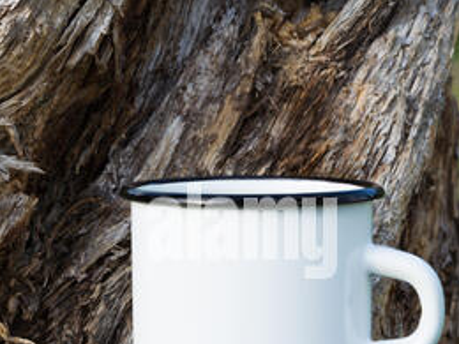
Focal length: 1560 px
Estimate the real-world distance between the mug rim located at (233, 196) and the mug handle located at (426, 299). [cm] 7.6 centimeters
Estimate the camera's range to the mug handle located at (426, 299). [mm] 524 millimeters
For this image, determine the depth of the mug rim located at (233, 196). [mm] 501 millimeters
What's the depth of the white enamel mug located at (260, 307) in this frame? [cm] 51.1 centimeters
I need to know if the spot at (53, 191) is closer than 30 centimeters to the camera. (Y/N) N
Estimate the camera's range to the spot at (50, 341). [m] 0.596 meters
